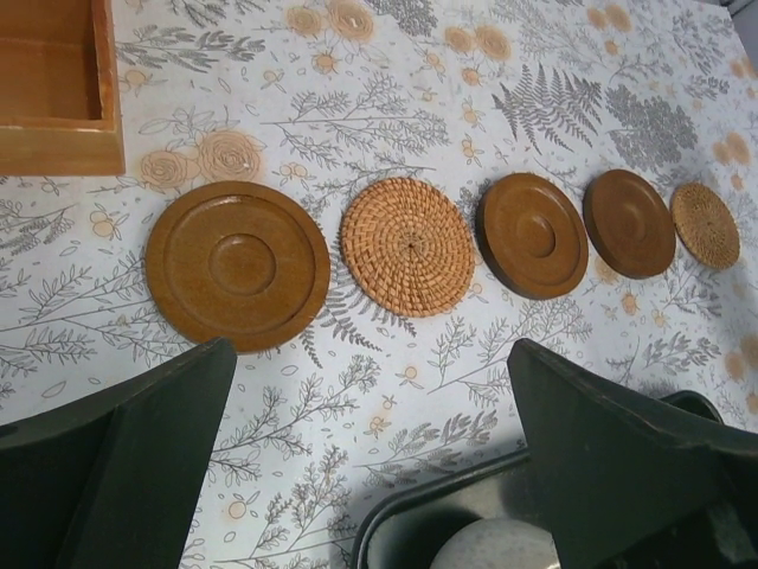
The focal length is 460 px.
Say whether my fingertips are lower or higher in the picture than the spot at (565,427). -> higher
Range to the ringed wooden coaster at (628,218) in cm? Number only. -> 43.8
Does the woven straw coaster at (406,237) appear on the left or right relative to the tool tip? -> right
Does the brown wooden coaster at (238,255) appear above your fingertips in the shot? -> yes
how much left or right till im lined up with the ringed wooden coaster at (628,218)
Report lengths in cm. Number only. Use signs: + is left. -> -24.1
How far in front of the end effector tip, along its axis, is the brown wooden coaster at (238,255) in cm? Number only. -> 11.7
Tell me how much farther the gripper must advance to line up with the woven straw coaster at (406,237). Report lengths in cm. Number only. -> 16.3
